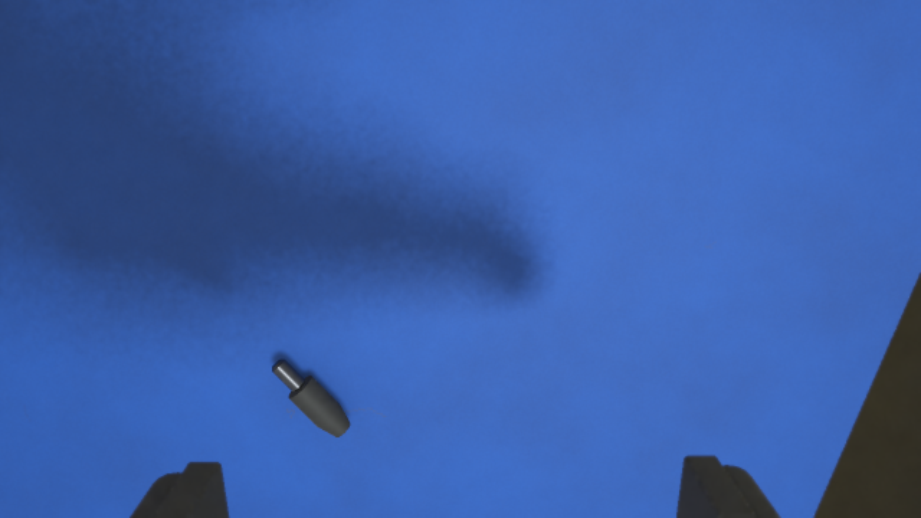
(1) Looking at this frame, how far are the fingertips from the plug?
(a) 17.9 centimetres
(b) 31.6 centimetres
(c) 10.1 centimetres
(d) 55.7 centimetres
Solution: c
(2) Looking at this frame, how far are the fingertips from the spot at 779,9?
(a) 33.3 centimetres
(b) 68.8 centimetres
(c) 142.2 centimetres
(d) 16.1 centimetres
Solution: d
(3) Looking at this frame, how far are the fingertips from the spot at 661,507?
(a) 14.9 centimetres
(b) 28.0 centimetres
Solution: a
